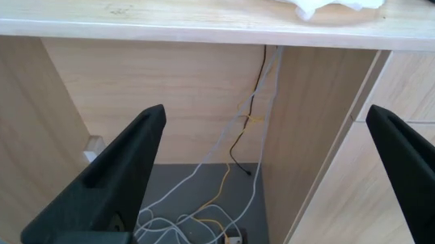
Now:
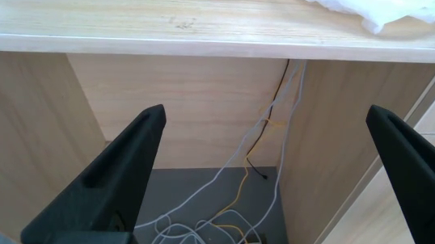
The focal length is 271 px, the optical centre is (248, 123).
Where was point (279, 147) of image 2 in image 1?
[261, 143]
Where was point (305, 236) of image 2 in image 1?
[281, 229]
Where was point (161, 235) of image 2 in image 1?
[142, 228]
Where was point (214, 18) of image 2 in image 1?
[148, 5]
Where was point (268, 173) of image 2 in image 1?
[252, 169]
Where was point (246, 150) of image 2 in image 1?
[229, 146]
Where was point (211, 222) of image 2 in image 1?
[192, 216]
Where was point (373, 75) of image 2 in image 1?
[331, 67]
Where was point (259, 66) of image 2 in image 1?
[236, 62]
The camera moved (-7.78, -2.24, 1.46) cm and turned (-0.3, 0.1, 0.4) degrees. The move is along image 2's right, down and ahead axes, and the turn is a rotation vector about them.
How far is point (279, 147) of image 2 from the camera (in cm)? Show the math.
Match in image 1: (261, 143)
Lens distortion: small
Without the rotation = (261, 143) rotated by (0.3, -0.1, -0.4) degrees = (261, 141)
Shift in x = 261 - 279 = -18 px
Pixels from centre = 261 - 248 = 13 px
Depth = (focal length * move right - pixels from centre * move ahead) / shift = (271 * (-7.78) - 13 * 1.46) / (-18) = (-2108.38 - 18.98) / (-18) = -2127.36 / (-18) = 118.2 cm
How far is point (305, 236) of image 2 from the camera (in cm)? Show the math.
Match in image 1: (281, 229)
Lens distortion: small
Without the rotation = (281, 229) rotated by (0.3, -0.1, -0.4) degrees = (281, 227)
Shift in x = 281 - 305 = -24 px
Pixels from centre = 281 - 248 = 33 px
Depth = (focal length * move right - pixels from centre * move ahead) / shift = (271 * (-7.78) - 33 * 1.46) / (-24) = (-2108.38 - 48.18) / (-24) = -2156.56 / (-24) = 89.9 cm
